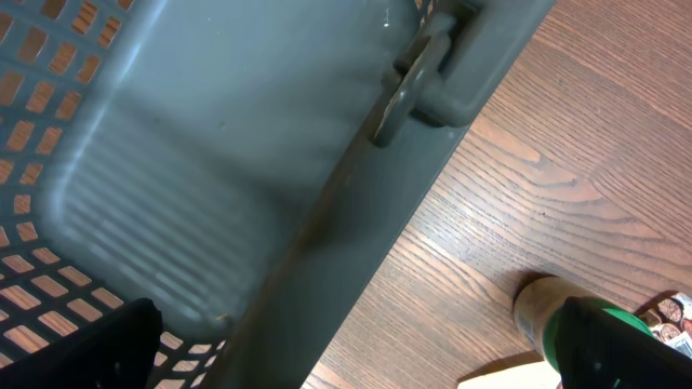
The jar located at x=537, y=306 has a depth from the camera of 11 inches.
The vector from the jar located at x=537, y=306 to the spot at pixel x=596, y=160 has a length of 6 inches.
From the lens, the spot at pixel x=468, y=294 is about 13 inches away.
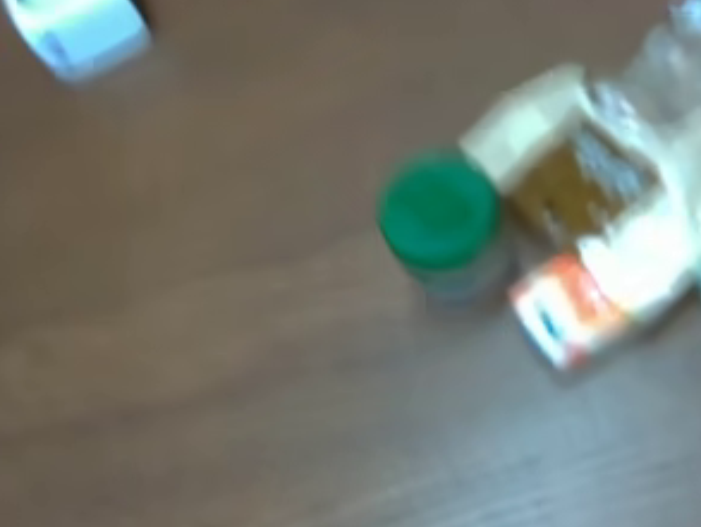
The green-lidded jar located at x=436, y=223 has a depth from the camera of 16 inches.
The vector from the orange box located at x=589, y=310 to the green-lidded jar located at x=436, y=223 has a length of 4 inches.
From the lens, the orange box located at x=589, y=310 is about 16 inches away.
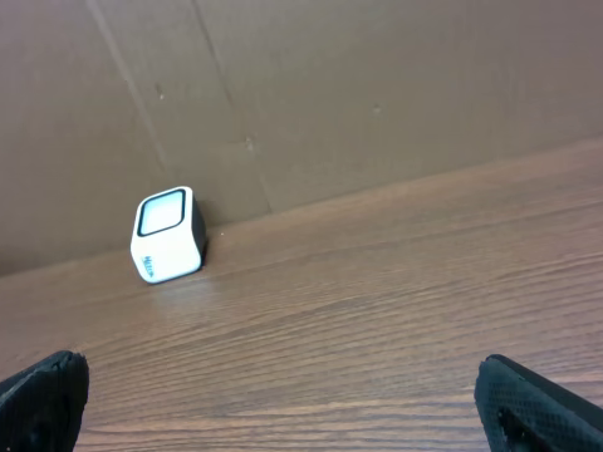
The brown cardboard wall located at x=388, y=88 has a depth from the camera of 22 inches.
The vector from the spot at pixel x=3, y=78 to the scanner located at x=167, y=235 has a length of 15 inches.
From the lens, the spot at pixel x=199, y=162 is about 25 inches away.
